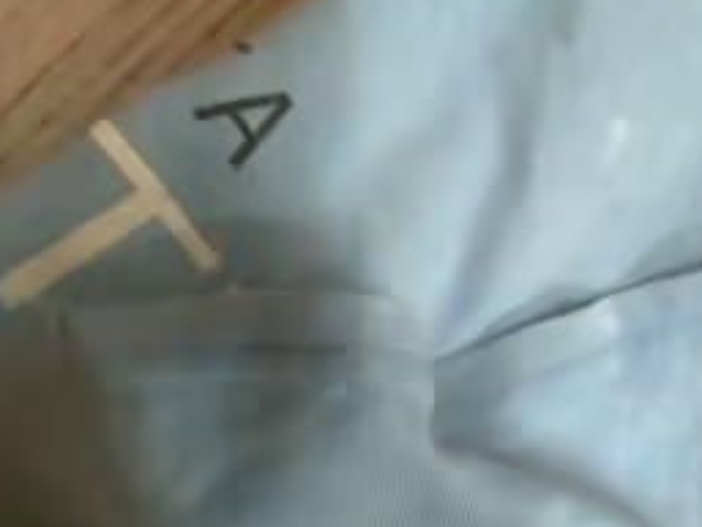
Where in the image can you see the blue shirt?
[656, 184]

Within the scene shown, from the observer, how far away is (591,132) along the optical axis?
16.3 cm

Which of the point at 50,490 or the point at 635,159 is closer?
the point at 50,490

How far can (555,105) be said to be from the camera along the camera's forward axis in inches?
6.33

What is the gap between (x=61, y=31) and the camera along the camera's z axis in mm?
154

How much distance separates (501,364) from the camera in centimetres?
16.4

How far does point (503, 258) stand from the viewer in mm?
164

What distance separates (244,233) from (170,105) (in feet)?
0.079

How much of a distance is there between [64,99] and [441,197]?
0.214ft

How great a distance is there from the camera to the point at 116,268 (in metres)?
0.152

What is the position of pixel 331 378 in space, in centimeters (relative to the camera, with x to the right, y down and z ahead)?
(-0.3, 1.8, 13.9)

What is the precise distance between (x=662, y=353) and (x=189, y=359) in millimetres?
92

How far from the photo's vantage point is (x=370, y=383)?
13.7cm

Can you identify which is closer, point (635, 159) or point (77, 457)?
point (77, 457)

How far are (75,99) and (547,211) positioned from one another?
0.084m

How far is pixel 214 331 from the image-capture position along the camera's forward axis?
0.472ft

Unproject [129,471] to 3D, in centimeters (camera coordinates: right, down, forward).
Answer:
(-3.5, 3.4, 14.5)
